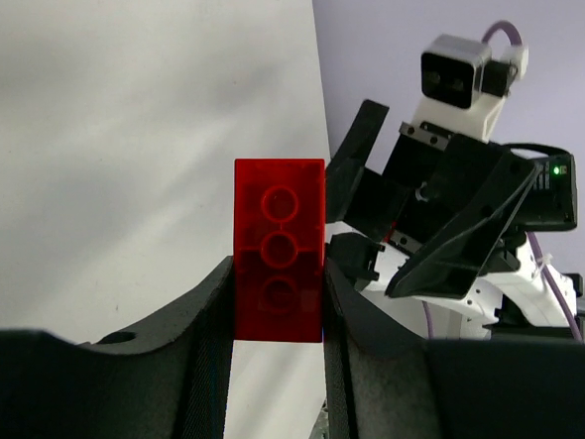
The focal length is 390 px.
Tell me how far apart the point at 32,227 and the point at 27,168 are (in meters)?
0.043

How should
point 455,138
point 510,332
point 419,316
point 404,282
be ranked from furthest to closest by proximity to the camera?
point 419,316 > point 510,332 > point 455,138 > point 404,282

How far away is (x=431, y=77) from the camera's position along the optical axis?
10.77 inches

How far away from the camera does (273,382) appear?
2.248 feet

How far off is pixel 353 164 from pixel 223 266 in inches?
7.22

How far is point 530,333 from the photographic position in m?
0.520

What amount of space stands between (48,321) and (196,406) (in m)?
0.276

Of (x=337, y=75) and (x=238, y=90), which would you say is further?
(x=337, y=75)

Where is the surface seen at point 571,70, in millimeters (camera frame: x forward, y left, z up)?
(590, -433, 231)

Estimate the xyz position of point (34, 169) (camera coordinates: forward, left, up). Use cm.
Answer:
(27.9, 18.7, 3.6)

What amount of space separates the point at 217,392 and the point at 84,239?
0.264 m

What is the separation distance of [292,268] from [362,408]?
70mm

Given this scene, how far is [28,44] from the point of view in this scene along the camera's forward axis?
26.7 cm

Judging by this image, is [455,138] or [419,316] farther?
[419,316]

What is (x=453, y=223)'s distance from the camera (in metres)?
0.234

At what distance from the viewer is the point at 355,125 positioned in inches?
11.72

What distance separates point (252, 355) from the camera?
607 mm

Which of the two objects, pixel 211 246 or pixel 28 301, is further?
pixel 211 246

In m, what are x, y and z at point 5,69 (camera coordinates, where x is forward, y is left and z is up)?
(0.256, 0.191, 0.100)

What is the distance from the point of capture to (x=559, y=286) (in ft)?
1.553

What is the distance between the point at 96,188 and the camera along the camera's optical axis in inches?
12.85

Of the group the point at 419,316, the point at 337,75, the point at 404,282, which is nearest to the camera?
the point at 404,282
